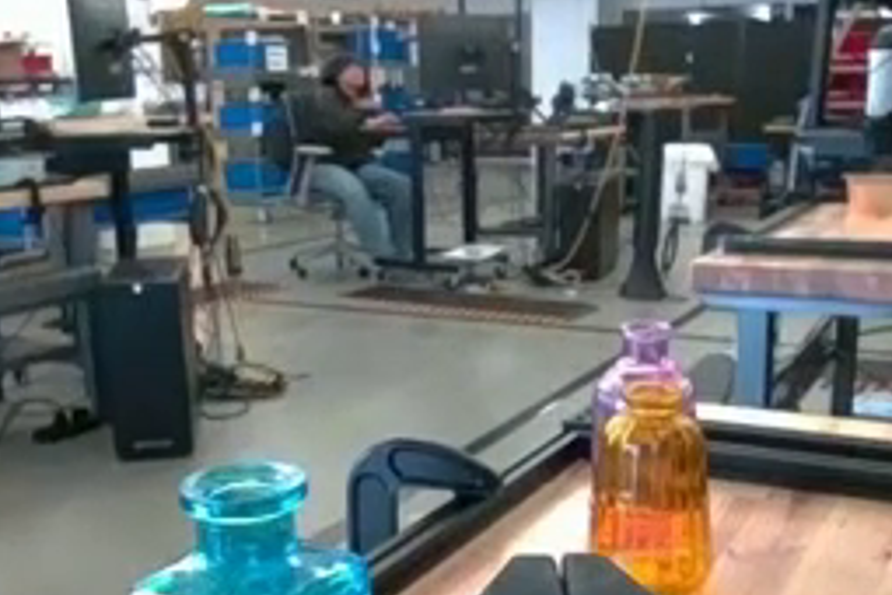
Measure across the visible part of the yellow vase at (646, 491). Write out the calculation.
Real size ≈ 5.9 cm
Edges: (596, 491), (708, 491)
Apparent size = 708 − 596 = 112 px
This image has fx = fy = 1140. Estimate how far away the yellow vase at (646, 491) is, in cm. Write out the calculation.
Depth = focal length × real size ÷ apparent size = 1140 × 5.9 ÷ 112 = 60.1 cm
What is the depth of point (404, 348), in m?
5.274
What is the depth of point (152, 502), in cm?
352.2
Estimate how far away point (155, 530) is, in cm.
332.5
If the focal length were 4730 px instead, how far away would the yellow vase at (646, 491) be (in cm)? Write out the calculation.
Depth = focal length × real size ÷ apparent size = 4730 × 5.9 ÷ 112 = 249.2 cm
